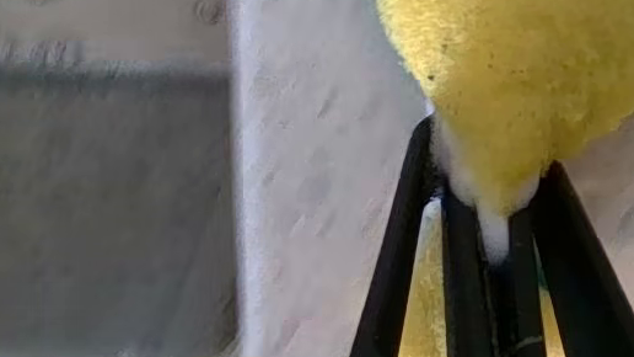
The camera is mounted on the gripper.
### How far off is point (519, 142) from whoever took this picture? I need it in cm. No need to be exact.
~10 centimeters

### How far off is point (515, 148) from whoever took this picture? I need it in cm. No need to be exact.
~10 centimeters

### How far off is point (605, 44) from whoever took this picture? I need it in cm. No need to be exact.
~10 centimeters

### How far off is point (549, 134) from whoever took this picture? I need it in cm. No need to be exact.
~11 centimeters

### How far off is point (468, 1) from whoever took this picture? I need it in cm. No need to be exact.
~11 centimeters

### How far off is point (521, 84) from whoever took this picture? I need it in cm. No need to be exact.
~10 centimeters

